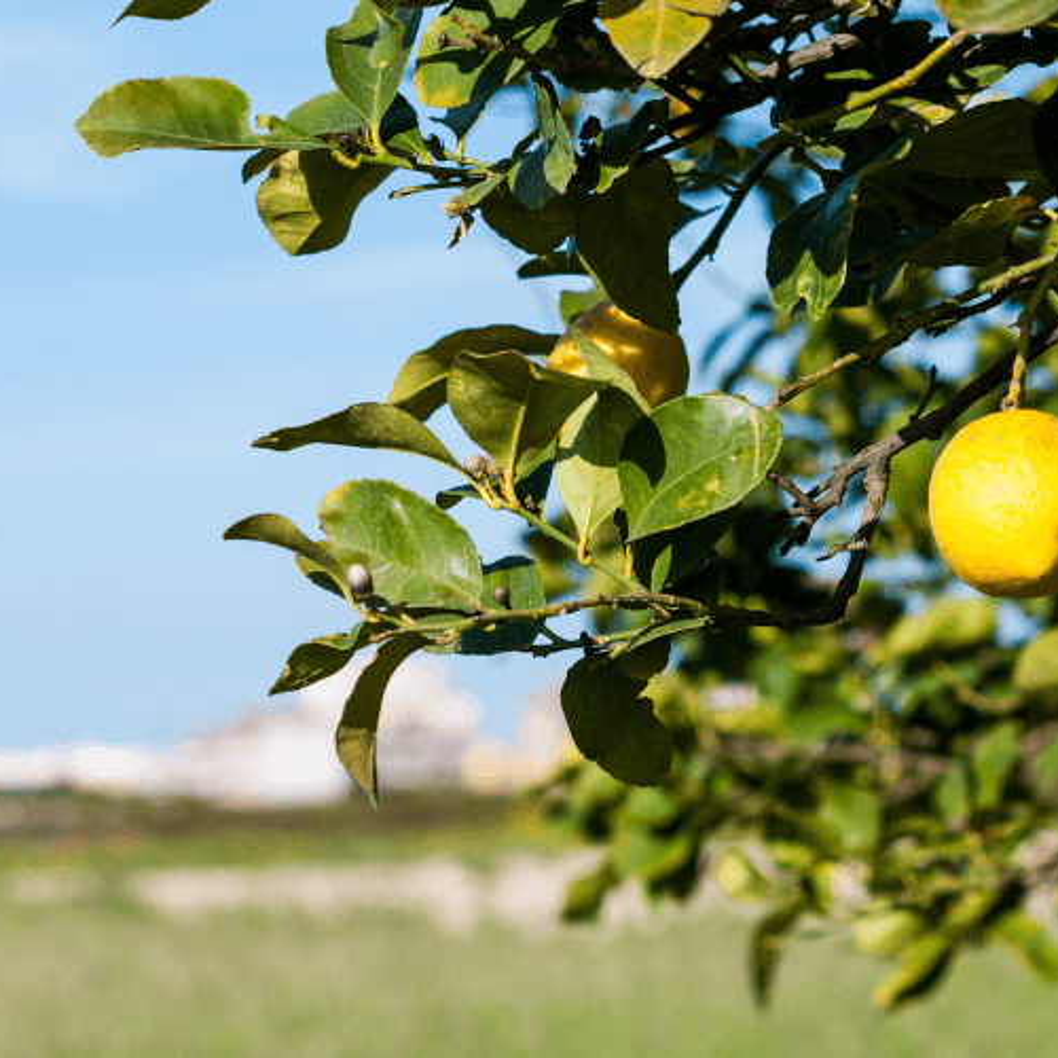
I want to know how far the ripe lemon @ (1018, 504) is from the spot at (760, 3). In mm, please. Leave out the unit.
204

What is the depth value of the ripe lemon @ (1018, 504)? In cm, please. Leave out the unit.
82.8

